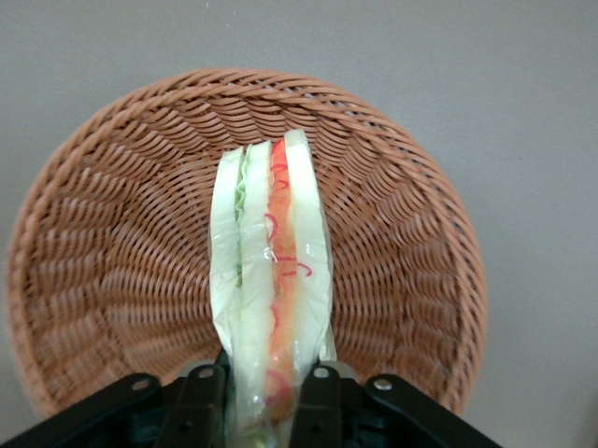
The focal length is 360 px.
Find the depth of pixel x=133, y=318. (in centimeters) 26.6 cm
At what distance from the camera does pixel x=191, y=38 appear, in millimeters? 251 mm
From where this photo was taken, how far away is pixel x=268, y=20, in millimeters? 249 mm
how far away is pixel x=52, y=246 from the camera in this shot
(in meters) 0.228 m
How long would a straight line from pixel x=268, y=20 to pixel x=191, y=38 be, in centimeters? 5.6 cm
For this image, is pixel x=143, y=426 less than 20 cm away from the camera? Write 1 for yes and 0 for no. 1
